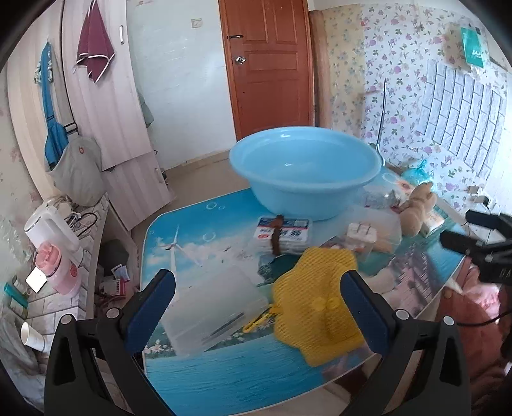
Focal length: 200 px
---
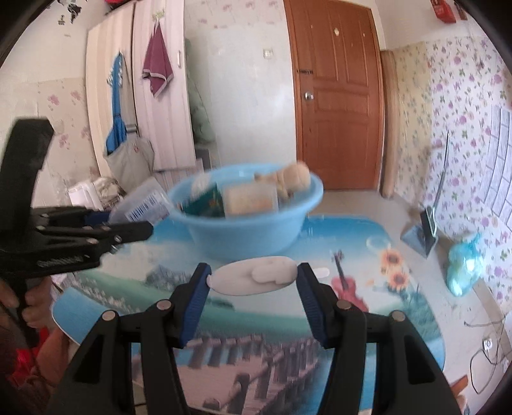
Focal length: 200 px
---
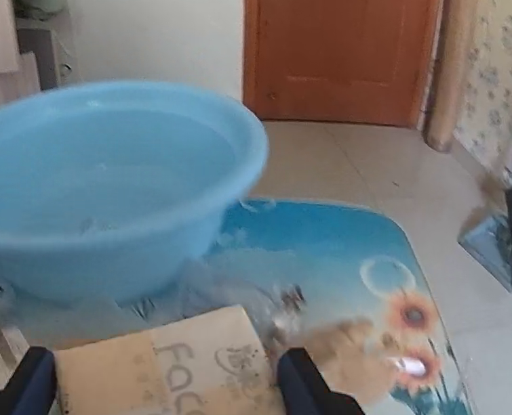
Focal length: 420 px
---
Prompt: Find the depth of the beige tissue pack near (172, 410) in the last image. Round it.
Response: 9 centimeters

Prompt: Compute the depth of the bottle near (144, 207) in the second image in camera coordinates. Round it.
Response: 17 centimeters

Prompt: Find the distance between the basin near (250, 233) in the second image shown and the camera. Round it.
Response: 22 centimeters

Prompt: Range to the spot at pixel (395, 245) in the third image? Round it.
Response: 35 centimeters

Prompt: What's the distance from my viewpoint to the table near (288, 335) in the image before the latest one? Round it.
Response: 17 centimeters

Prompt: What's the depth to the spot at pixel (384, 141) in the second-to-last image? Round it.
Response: 145 centimeters

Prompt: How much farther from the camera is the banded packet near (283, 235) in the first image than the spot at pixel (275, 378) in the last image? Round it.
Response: 16 centimeters

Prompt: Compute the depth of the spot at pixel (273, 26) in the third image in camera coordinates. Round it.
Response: 155 centimeters

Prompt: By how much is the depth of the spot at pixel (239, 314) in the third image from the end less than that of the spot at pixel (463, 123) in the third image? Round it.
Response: 146 centimeters

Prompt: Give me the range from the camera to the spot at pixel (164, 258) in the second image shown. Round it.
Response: 29 centimeters

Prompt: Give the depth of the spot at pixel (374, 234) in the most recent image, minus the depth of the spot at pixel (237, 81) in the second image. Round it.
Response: -94 centimeters

